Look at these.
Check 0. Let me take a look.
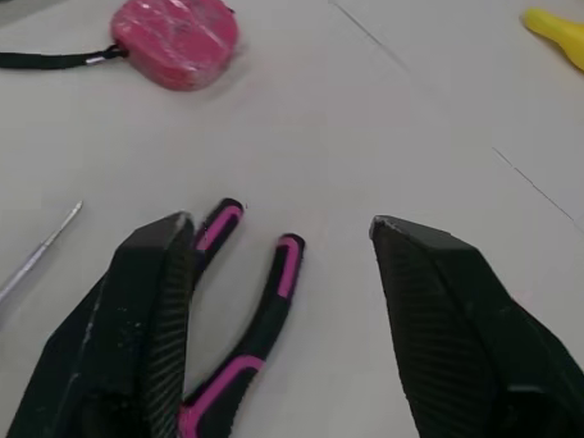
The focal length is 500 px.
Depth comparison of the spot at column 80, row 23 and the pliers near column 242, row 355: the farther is the spot at column 80, row 23.
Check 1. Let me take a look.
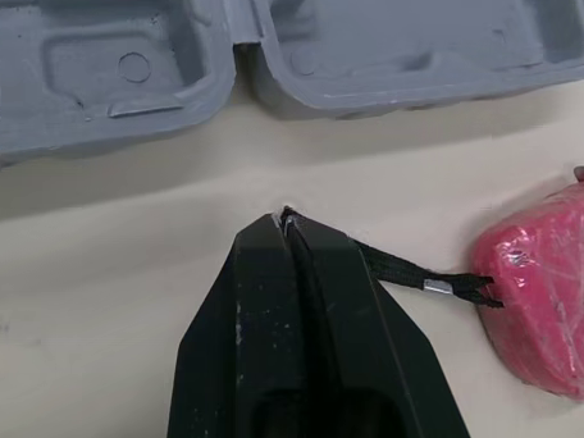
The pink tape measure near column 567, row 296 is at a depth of 155 mm.
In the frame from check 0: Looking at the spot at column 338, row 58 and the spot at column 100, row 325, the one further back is the spot at column 338, row 58.
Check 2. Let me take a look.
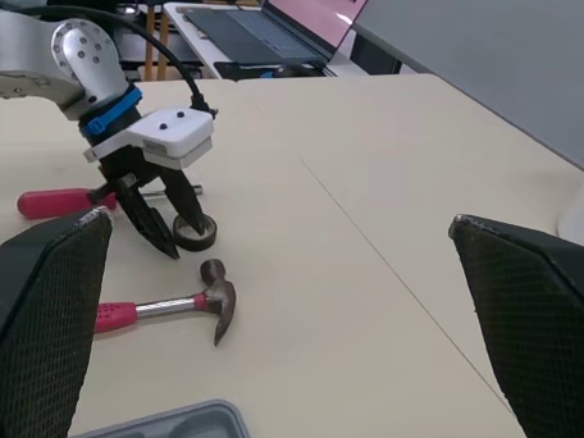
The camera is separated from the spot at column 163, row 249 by 410 mm.
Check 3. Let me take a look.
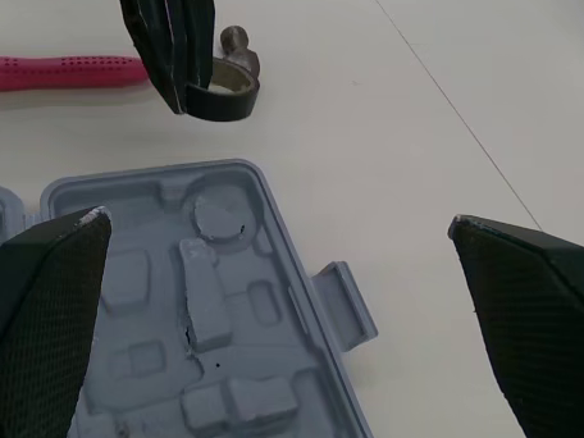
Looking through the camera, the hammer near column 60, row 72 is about 286 mm away.
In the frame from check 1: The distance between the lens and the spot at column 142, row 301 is 116 mm.
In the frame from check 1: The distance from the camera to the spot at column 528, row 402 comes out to 162 mm.
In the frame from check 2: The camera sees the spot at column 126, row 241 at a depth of 423 mm.
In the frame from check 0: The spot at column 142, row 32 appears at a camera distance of 231 mm.
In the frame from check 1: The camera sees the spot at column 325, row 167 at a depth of 140 mm.
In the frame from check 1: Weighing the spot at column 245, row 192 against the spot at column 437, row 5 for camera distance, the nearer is the spot at column 245, row 192.
